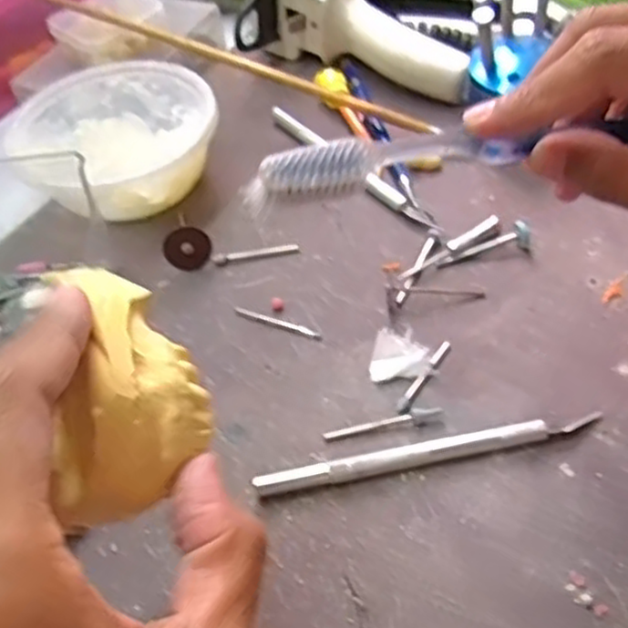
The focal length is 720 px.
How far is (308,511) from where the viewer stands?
10.62 inches

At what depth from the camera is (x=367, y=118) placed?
0.421m

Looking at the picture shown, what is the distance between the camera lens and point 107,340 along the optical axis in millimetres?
180

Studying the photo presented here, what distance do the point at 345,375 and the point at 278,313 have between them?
0.164ft

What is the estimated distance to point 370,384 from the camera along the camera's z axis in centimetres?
30.6

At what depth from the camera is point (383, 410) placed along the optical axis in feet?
0.973

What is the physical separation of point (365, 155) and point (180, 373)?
9.5 centimetres

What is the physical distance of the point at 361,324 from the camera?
33.1 cm

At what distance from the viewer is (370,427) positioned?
28.9cm

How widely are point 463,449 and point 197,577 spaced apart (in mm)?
139

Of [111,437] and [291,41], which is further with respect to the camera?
[291,41]

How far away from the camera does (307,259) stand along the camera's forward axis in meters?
0.364

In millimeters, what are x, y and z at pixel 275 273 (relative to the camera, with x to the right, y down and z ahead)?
(-17, -18, 359)

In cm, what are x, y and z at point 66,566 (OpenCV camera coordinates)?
(-4.4, 4.5, 12.9)

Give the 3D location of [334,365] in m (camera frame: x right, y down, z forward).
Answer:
(0.010, 0.023, 0.316)

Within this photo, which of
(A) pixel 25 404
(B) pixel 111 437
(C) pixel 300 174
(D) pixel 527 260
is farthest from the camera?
(D) pixel 527 260

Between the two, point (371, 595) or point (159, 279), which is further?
point (159, 279)

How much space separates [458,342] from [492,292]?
34 mm

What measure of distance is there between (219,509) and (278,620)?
95 mm

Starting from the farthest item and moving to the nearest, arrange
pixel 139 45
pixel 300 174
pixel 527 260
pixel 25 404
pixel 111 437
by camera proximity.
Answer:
pixel 139 45
pixel 527 260
pixel 300 174
pixel 111 437
pixel 25 404

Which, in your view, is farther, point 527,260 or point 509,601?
point 527,260

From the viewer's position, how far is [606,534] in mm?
247

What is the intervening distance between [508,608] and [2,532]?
0.175 metres
